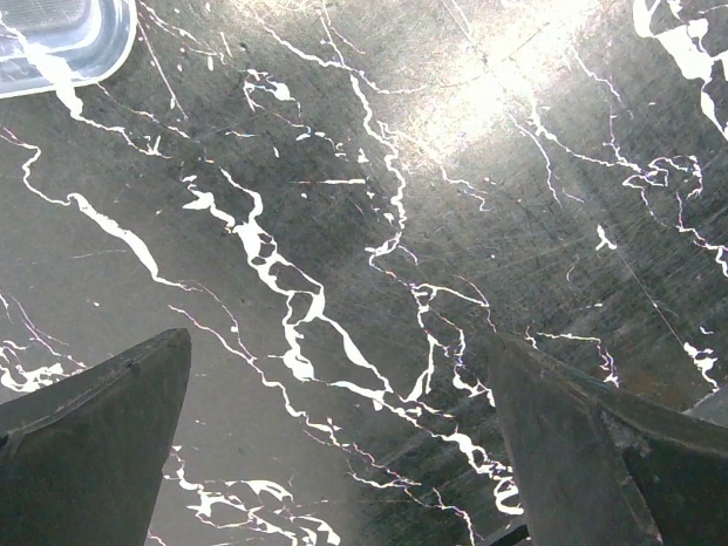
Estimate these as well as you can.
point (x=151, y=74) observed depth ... 191 mm
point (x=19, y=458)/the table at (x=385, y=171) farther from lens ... the table at (x=385, y=171)
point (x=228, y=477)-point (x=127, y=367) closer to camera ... point (x=127, y=367)
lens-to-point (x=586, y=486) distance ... 91 mm
